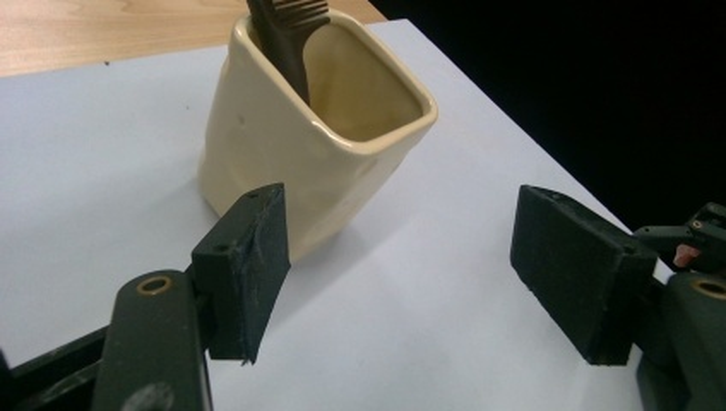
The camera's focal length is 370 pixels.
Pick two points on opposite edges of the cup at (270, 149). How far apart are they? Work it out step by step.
True size ≈ 12.8 cm
Endpoints: (218, 213), (369, 31)
Size in the image = √((369 − 218)² + (213 − 31)²) = 236 px
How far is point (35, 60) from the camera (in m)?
0.242
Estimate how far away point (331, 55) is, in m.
0.205
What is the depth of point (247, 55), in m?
0.143
